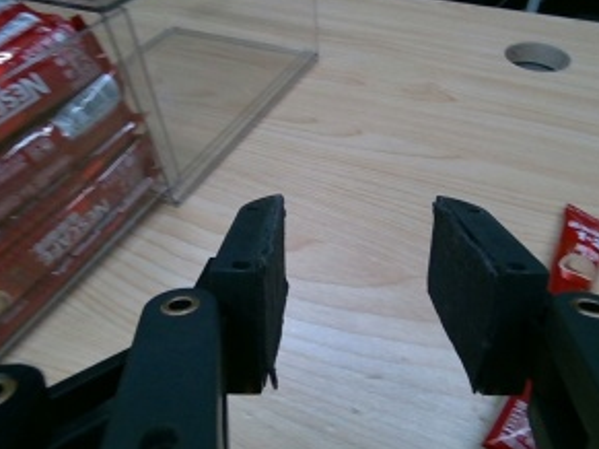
Tell me if the loose red sachet located at (579, 281) is nearer to the camera than 4 inches.
no
Where along the depth axis is pixel (219, 73), counting from the camera?
around 9.9 inches
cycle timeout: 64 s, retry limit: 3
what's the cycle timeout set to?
64 s
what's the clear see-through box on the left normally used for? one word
Storage
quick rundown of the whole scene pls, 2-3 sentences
An open black gripper is over a light wood-grain surface with nothing between its jaws. On the left is a clear container with a stack of red packets in it, and another red packet lies on the right, partly hidden by the gripper. There's a round hole in the surface toward the upper right.
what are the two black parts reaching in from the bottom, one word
Gripper
